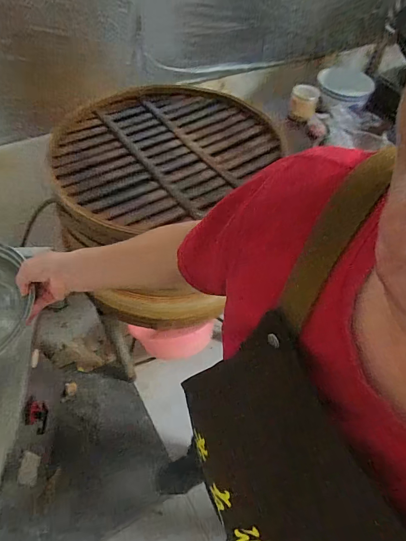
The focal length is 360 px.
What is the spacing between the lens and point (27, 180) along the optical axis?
45.65 inches

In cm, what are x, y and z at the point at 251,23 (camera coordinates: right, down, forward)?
(17.0, -86.8, 125.7)

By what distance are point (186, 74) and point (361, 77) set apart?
86.4 centimetres

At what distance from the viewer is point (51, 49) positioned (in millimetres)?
998

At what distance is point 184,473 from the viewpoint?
125.2 cm

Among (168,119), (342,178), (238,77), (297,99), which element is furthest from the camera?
(238,77)

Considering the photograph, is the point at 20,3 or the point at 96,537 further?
the point at 96,537

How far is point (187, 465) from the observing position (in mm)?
1261

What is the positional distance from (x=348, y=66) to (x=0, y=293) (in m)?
1.66

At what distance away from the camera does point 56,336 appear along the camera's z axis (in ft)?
4.74

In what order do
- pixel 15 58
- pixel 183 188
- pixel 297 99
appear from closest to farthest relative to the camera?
pixel 183 188, pixel 15 58, pixel 297 99

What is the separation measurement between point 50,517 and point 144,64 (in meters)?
1.50

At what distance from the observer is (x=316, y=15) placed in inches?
52.01

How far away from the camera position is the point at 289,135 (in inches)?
46.07

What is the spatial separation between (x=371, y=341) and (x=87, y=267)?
0.42m

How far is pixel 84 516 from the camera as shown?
1163 mm

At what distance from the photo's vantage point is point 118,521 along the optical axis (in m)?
1.17

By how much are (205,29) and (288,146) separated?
19.26 inches

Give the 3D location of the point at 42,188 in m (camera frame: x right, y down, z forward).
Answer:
(-0.535, -0.275, 1.196)

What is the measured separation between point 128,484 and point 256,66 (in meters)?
1.60

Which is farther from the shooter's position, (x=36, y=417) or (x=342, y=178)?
(x=36, y=417)

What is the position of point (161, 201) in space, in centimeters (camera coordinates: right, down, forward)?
(-7.9, -13.3, 69.3)
